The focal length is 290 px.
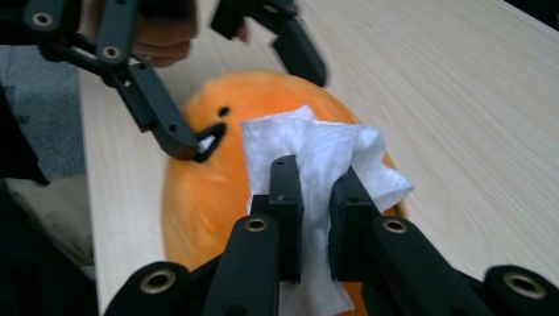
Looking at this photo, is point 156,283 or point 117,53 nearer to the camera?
point 156,283

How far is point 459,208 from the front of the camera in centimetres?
22.2

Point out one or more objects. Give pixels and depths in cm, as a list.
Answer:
- tissue (317, 149): 9.2 cm
- toy (210, 191): 9.9 cm

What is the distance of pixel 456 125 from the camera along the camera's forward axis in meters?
0.276

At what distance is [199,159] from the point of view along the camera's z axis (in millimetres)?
109

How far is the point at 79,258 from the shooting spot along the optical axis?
0.261 meters

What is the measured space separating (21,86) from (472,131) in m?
1.599

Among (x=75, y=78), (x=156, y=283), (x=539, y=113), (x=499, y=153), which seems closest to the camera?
(x=156, y=283)

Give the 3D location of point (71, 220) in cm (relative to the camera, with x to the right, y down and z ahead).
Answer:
(-19.7, 6.0, 27.1)

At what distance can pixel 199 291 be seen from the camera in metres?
0.061

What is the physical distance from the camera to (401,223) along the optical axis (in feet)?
0.227

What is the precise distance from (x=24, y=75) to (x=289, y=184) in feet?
5.412

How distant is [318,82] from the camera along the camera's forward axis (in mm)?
158

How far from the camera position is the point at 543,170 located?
25.0 cm

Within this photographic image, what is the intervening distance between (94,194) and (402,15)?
16.77 inches

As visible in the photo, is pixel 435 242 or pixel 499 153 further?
pixel 499 153

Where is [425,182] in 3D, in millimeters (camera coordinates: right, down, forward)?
(120, 20, 235)

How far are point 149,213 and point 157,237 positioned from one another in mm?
20
